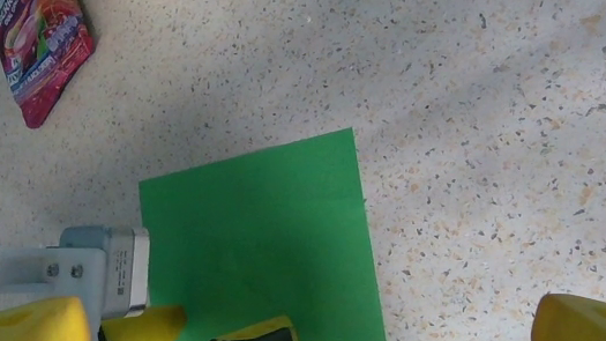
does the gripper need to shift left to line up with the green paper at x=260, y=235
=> Yes.
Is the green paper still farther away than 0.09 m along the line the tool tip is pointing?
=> Yes.
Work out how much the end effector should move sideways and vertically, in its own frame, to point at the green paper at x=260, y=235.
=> Left by 0.029 m; down by 0.106 m.
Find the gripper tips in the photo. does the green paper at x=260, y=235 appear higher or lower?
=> Higher.
